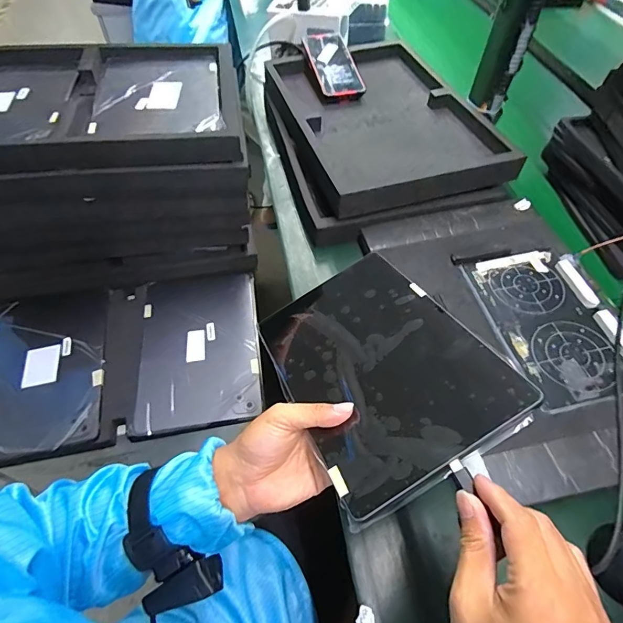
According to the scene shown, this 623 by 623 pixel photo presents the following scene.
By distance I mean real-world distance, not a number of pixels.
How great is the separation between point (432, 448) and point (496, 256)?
1.097 ft

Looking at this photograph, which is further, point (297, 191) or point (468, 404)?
point (297, 191)

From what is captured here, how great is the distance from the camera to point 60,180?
0.498m

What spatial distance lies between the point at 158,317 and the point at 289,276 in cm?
22.1

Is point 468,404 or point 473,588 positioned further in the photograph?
point 468,404

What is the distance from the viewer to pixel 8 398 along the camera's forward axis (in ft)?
1.794

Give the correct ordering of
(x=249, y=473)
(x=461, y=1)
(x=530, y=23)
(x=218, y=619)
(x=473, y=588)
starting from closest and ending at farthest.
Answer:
(x=473, y=588), (x=249, y=473), (x=218, y=619), (x=530, y=23), (x=461, y=1)

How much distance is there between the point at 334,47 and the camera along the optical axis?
2.488 feet

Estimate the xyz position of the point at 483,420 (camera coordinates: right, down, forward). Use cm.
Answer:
(12.7, 8.1, 30.7)

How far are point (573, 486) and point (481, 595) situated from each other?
207 mm

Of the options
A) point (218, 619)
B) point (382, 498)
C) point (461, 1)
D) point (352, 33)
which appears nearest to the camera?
point (382, 498)

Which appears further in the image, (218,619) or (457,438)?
(218,619)

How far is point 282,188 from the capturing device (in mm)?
685

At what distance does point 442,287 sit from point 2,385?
0.595 metres

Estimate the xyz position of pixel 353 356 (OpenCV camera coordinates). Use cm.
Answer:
(4.0, 4.3, 39.5)

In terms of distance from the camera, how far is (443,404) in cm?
32.9

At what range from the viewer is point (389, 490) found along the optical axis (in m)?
0.300

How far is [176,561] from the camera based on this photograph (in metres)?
0.363

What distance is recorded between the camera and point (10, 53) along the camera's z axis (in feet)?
2.007

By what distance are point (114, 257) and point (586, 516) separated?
65.9cm

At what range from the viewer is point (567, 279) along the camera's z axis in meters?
0.523

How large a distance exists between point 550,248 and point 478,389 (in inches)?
12.97

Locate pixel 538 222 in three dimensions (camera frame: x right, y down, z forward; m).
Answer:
(0.323, -0.126, 0.591)
